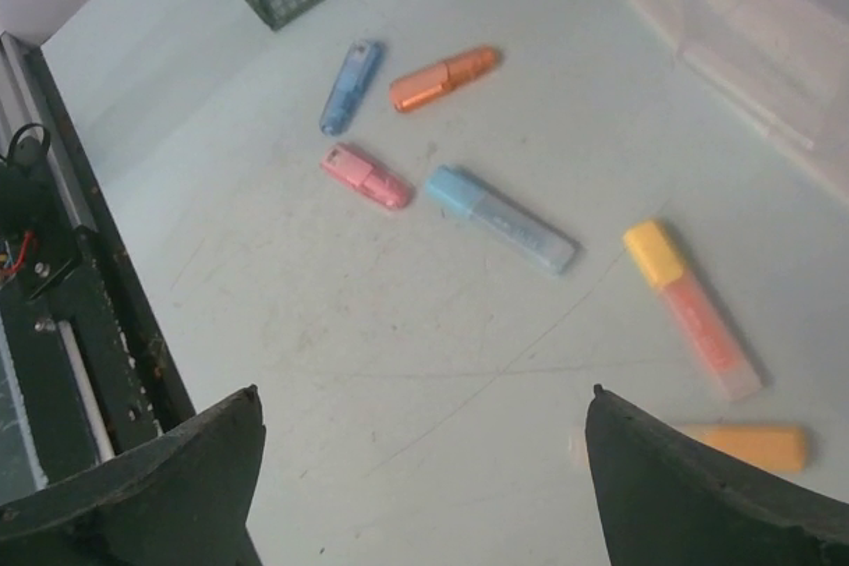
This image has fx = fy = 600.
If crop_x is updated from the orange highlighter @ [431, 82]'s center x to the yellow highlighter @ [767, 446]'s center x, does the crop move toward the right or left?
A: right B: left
A
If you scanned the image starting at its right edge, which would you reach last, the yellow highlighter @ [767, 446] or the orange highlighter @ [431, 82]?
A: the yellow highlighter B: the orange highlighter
B
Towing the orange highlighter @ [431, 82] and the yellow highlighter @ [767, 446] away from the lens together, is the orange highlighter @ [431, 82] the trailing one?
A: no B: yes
A
